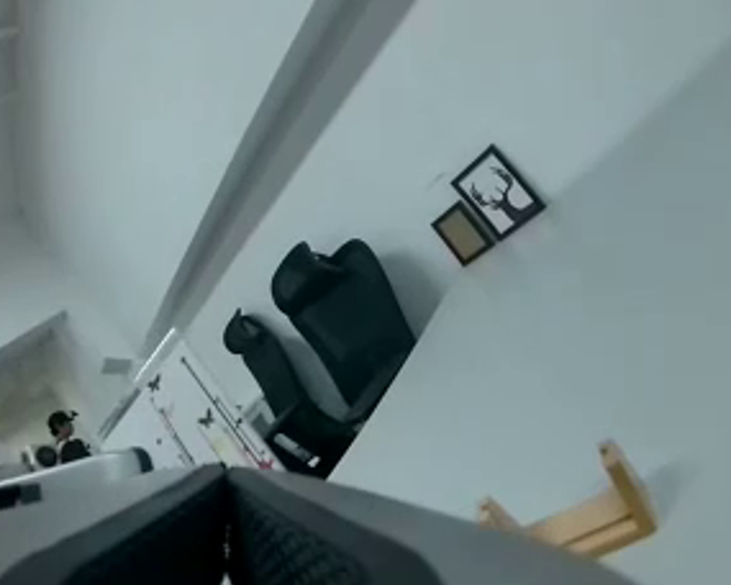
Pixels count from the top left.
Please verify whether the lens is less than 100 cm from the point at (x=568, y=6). yes
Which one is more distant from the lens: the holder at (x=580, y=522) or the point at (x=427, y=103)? The point at (x=427, y=103) is the more distant one.
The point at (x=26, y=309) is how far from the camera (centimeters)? Maybe 197.2 cm.
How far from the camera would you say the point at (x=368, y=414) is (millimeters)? The camera is 799 mm from the point at (x=368, y=414).
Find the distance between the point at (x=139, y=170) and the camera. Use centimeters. The depth is 130.1 cm.
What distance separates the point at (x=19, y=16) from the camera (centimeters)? Looks like 110.1 cm.
